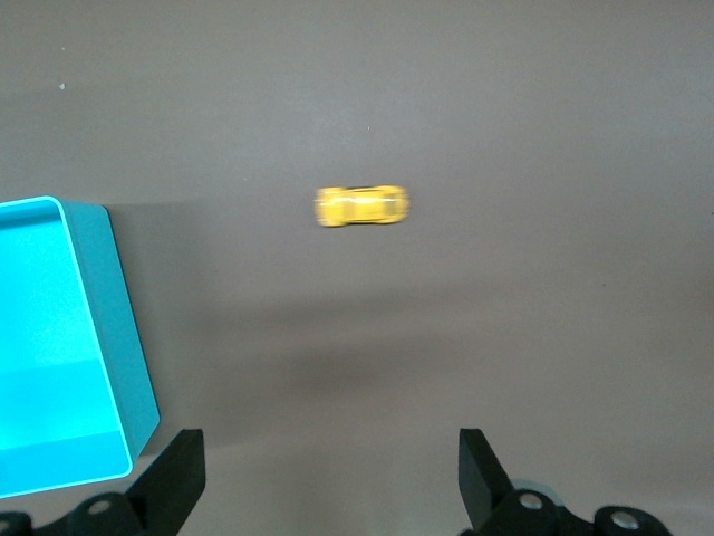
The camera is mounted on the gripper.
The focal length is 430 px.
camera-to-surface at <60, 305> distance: 0.56 m
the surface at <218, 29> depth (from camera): 0.51 m
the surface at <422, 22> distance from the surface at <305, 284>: 0.35 m
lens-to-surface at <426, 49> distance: 0.52 m
